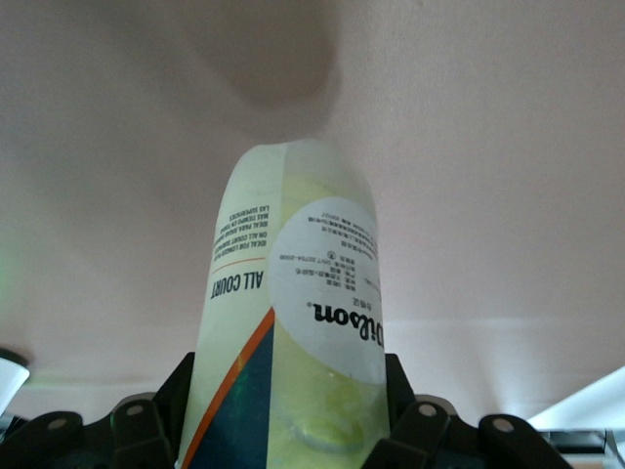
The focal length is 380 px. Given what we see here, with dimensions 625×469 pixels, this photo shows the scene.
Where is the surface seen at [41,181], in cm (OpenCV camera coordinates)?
(-19.8, -4.1, 27.1)

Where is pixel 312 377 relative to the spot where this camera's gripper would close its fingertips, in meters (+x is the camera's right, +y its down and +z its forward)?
(0.010, -0.024, -0.059)

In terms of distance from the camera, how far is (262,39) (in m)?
0.193

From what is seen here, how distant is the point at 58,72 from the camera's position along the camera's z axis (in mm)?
206

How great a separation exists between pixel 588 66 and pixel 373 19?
0.123 meters

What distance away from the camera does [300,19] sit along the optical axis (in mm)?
186

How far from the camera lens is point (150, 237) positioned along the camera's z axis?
326mm

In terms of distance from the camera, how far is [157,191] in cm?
28.1

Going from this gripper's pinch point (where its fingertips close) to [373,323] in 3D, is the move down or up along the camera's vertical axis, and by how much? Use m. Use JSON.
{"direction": "up", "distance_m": 0.034}

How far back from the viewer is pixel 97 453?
0.100 metres

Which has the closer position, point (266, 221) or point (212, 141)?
point (266, 221)

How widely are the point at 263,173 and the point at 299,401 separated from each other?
3.33 inches

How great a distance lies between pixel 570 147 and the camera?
0.249m

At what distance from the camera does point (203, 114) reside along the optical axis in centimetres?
22.8

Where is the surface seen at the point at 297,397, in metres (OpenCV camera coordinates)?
(-0.005, 0.043, 0.102)

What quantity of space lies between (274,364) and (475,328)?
440mm

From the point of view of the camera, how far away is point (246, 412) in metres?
0.101

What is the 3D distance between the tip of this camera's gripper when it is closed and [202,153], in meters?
0.162

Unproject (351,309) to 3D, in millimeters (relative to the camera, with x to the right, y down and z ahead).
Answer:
(11, 22, 120)

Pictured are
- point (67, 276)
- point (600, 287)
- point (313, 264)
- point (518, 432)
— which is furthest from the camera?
point (600, 287)

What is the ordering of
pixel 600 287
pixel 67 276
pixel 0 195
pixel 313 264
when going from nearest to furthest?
1. pixel 313 264
2. pixel 0 195
3. pixel 67 276
4. pixel 600 287

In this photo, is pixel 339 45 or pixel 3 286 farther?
pixel 3 286

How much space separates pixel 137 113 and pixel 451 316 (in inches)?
15.35

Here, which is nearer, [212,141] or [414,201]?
[212,141]

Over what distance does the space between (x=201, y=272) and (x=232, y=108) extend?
193mm

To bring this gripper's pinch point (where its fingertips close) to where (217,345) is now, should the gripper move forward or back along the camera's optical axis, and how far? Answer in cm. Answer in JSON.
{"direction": "back", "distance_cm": 4.9}
